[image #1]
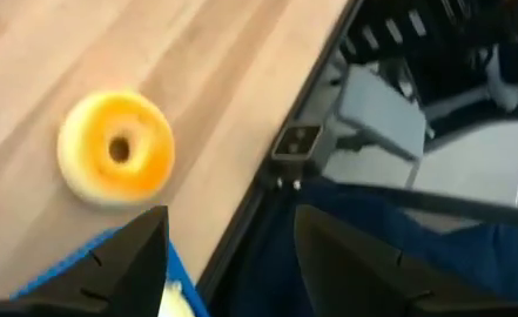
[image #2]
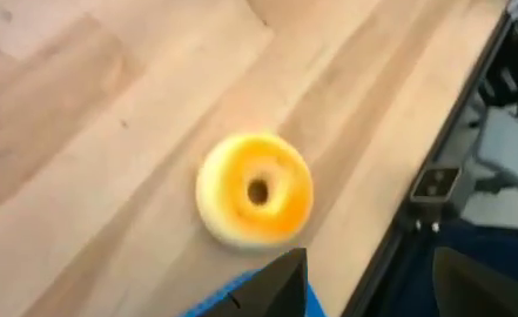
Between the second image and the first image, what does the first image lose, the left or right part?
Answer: left
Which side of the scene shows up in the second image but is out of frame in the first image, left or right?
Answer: left
